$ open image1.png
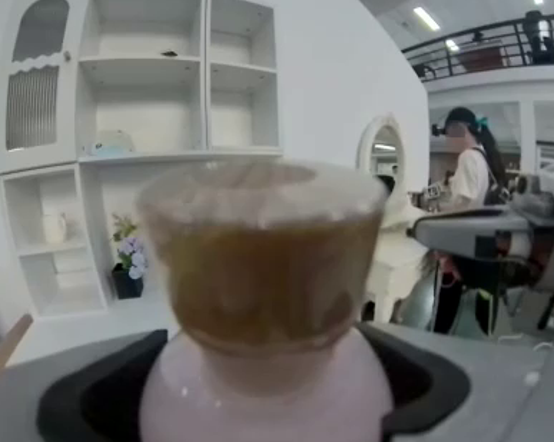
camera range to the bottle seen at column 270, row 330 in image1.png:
2.0 inches
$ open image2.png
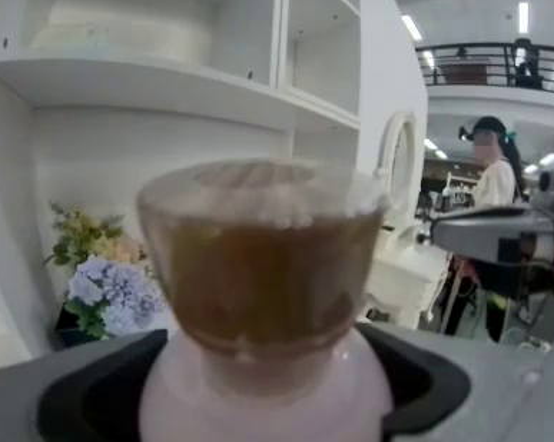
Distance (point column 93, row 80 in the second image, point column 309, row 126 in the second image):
19.2 inches
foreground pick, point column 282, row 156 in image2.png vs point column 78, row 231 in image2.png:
Point column 78, row 231 in image2.png
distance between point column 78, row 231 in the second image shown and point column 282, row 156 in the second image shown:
23.7 inches
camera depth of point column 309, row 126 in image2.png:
21.8 inches
